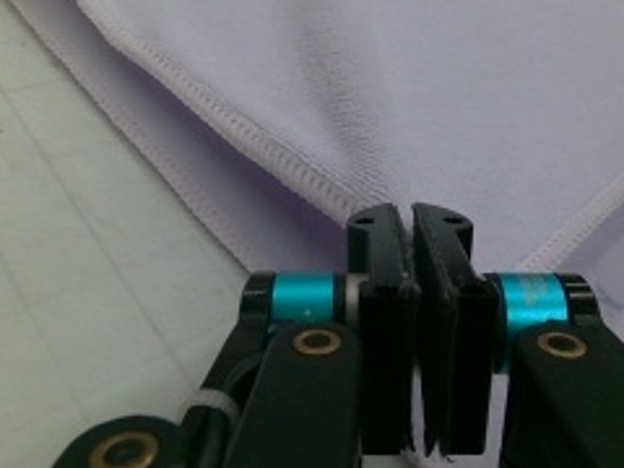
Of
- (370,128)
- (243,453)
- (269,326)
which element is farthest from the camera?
(370,128)

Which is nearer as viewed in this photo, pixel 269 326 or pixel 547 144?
pixel 269 326

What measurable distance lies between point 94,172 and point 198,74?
0.142 feet

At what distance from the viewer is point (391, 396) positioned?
0.081 metres

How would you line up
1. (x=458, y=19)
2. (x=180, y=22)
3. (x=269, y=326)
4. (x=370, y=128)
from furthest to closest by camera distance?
(x=458, y=19) → (x=180, y=22) → (x=370, y=128) → (x=269, y=326)

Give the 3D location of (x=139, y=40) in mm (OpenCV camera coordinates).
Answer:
(-53, -59, 175)

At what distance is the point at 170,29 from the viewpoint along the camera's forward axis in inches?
7.40

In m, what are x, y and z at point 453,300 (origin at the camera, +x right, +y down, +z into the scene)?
(0.019, 0.009, 0.076)

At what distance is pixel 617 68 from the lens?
248 mm

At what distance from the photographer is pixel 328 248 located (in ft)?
0.492

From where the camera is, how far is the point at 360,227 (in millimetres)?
97

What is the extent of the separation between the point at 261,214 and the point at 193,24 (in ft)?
0.275

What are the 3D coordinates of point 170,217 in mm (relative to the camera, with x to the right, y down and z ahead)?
(-37, -4, 150)

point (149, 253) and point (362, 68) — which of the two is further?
point (362, 68)

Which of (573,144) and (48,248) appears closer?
(48,248)

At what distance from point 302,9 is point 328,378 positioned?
18.1 centimetres

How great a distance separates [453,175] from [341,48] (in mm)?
63

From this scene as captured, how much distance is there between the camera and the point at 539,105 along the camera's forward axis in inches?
8.52

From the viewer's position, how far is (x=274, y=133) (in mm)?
155

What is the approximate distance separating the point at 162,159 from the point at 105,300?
0.047 m

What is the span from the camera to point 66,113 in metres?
0.167

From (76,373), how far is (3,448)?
0.018 meters

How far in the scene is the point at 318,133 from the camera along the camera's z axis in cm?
17.0
